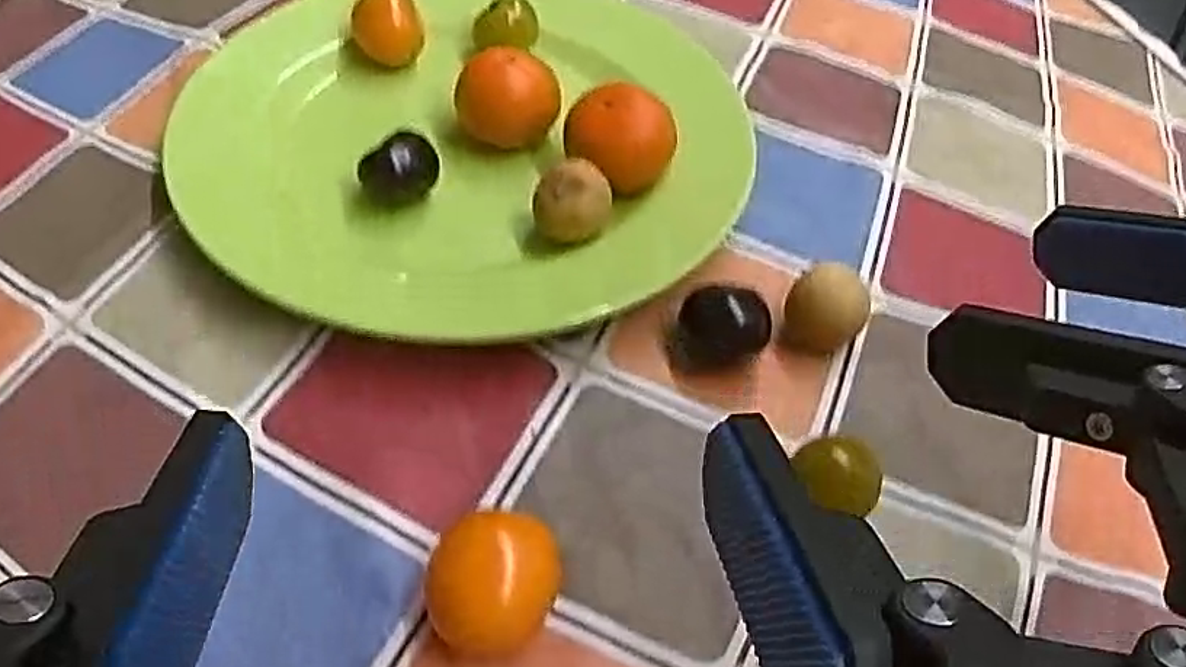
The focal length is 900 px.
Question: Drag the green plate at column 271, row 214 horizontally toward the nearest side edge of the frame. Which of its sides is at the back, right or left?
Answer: right

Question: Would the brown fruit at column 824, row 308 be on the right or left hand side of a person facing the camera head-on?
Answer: left

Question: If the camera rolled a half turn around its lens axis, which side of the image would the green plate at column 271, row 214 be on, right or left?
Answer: right

